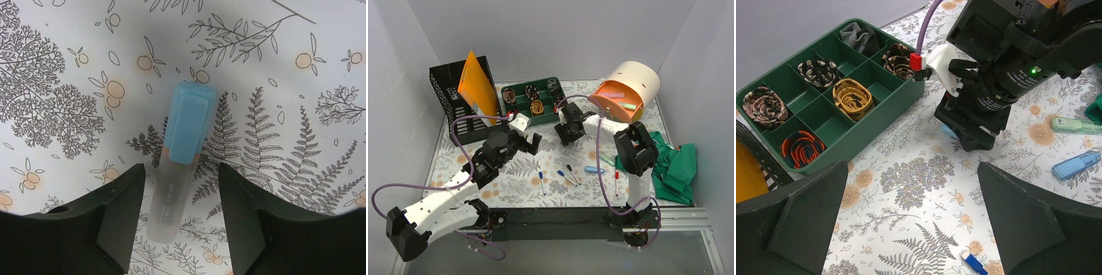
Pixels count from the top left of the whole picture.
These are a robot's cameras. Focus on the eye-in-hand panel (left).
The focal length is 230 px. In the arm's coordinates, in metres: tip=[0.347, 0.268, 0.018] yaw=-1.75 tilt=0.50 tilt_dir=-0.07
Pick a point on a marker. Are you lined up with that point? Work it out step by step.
Marker: pixel (186, 126)
Spot straight below the gripper: (181, 168)
Error right in the picture ≈ 0.004 m
Error up in the picture ≈ 0.034 m
Picture right, in the arm's axes = (cos(yaw), sin(yaw)) = (cos(-1.75), sin(-1.75)) = (-0.178, -0.984)
Picture up, in the arm's axes = (-sin(yaw), cos(yaw)) = (0.984, -0.178)
Move = error right × picture right + error up × picture up = 0.004 × (-0.178, -0.984) + 0.034 × (0.984, -0.178) = (0.033, -0.010) m
Target = tip + move = (0.347, 0.268) + (0.033, -0.010) = (0.380, 0.258) m
Distance to move = √(0.033² + (-0.010)²) = 0.034 m
Lined up (within 0.02 m)? 0.034 ≥ 0.02, so no
